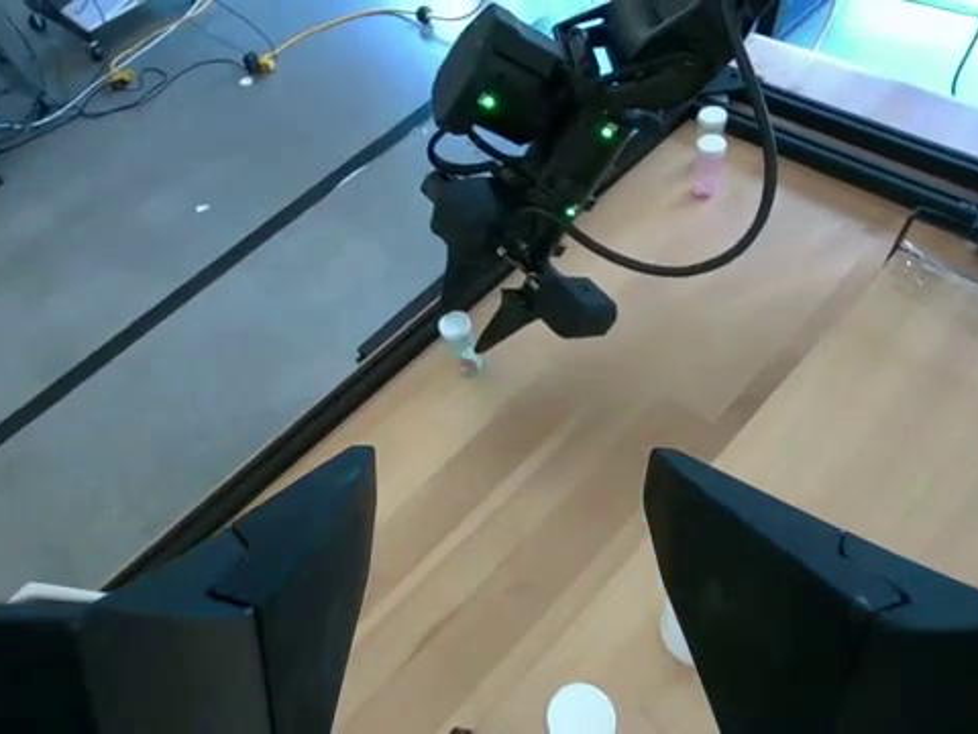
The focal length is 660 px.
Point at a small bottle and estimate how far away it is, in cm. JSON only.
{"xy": [710, 164], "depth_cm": 65.3}
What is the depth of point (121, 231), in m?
2.17
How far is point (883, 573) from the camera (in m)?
0.06
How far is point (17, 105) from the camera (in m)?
2.64
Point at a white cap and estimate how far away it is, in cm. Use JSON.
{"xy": [573, 702], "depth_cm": 25.7}
